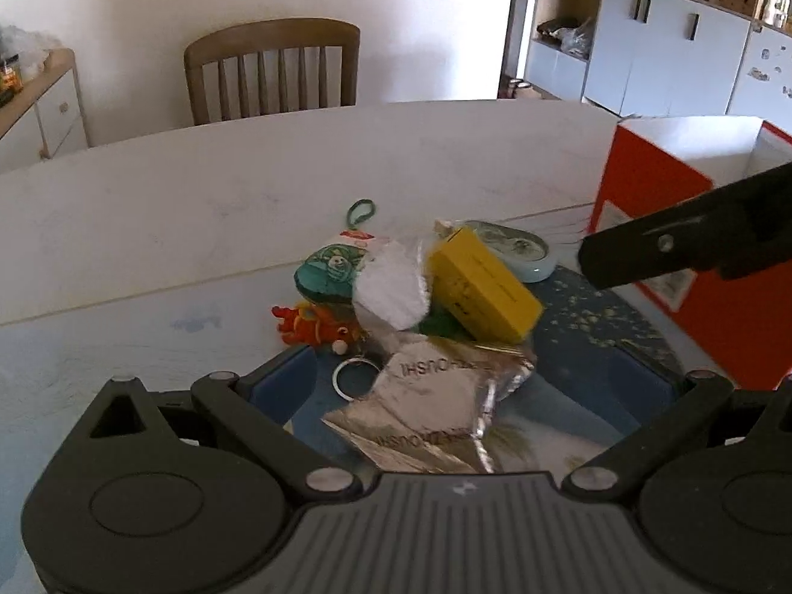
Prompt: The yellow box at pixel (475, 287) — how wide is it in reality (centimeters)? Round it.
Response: 4 cm

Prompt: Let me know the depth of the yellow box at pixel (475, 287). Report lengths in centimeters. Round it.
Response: 25 cm

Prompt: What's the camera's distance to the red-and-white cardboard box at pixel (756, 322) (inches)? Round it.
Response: 10 in

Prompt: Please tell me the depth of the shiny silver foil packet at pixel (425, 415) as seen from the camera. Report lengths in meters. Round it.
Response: 0.19 m

